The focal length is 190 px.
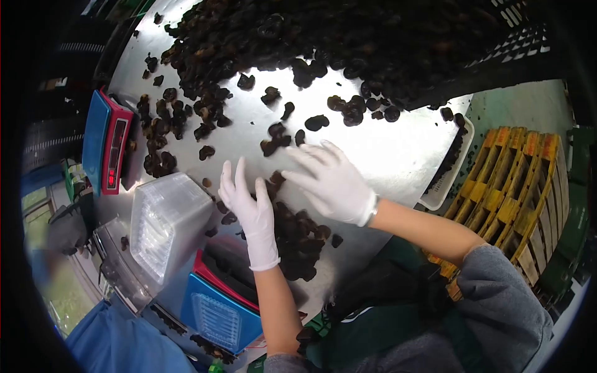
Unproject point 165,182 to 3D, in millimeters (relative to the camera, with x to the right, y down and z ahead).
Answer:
(-293, -15, 297)

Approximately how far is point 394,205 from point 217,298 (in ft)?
1.339

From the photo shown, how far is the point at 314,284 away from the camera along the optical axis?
43.5 cm

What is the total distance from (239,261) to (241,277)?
4.0cm

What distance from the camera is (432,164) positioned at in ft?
1.169

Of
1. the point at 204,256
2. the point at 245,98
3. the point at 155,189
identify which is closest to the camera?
the point at 155,189

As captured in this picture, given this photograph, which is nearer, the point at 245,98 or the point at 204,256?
the point at 245,98

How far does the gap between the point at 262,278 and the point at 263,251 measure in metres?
0.053

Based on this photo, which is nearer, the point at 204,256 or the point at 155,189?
the point at 155,189

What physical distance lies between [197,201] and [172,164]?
146 mm

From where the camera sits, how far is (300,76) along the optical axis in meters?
0.308

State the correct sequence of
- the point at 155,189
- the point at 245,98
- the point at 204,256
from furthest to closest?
the point at 204,256
the point at 245,98
the point at 155,189

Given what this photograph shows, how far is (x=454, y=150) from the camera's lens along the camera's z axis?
83.9 centimetres

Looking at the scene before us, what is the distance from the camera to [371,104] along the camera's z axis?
1.087ft

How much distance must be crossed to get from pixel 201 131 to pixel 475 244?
56.8cm

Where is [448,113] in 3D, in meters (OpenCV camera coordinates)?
(0.298, -0.166, 0.315)

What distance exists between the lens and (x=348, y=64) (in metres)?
0.294

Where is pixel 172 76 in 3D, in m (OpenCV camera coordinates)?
(-0.365, -0.296, 0.329)

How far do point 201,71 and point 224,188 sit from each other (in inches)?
10.37

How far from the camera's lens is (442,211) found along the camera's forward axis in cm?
124.3

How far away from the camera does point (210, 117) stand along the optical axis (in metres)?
0.337

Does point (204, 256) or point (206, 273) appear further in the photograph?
point (204, 256)

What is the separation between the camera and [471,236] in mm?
236
